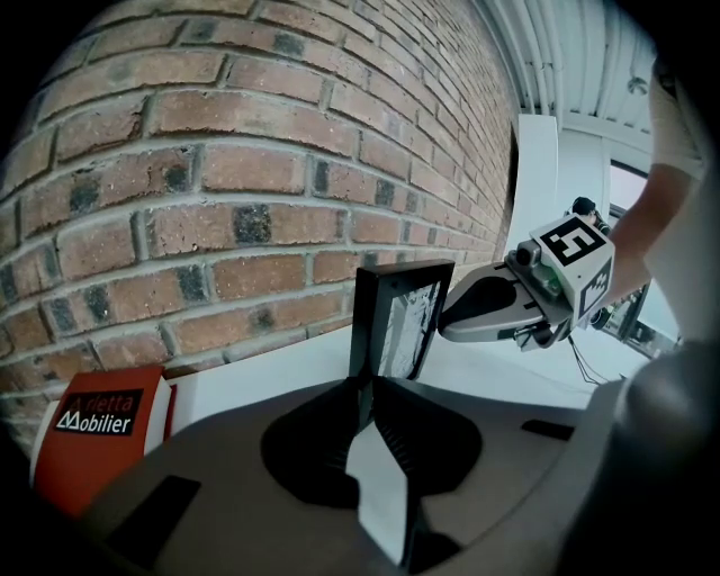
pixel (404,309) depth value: 4.5 inches.
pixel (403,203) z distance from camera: 11.3 inches.
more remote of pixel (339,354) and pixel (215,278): Pixel (339,354).
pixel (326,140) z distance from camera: 6.5 inches.
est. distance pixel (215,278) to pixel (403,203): 12.1 inches.
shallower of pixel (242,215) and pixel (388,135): Pixel (242,215).
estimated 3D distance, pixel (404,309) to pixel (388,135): 10.9 inches.
